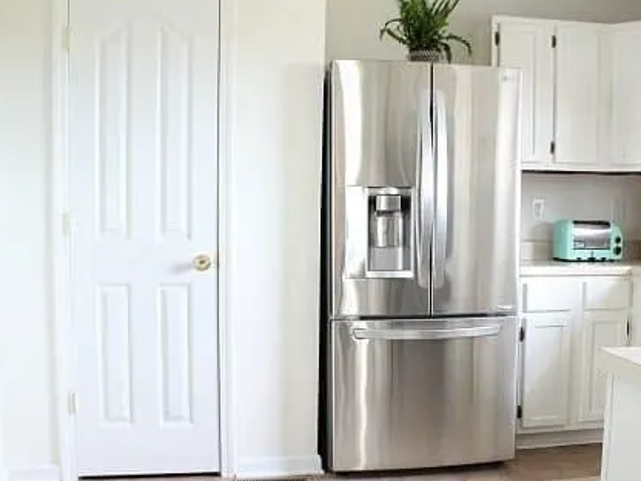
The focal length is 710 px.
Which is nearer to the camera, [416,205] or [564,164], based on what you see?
[416,205]

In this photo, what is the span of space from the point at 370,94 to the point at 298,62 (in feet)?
1.20

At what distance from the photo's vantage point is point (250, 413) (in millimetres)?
3184

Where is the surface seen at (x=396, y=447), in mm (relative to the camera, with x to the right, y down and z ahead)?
(337, 915, 3110)

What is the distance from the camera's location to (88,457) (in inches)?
123

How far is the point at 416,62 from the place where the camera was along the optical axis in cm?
312

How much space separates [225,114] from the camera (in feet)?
10.2

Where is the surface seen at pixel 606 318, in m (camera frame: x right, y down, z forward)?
(1.42, 0.39, 3.45)

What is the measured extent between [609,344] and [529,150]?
1073 mm

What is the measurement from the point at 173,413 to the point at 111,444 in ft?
0.94

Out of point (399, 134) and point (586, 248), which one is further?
point (586, 248)

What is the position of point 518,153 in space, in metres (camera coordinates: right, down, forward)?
(0.89, -0.39, 3.17)

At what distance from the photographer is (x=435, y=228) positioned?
3073 millimetres

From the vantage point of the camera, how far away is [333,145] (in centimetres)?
305

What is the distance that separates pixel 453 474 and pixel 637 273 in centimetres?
133

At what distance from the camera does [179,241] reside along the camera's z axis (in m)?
3.12

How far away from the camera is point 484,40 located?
12.7 feet

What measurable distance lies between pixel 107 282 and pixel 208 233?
48cm

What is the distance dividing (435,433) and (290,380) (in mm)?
689

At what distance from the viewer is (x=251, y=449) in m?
3.19

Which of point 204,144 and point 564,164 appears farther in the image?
point 564,164
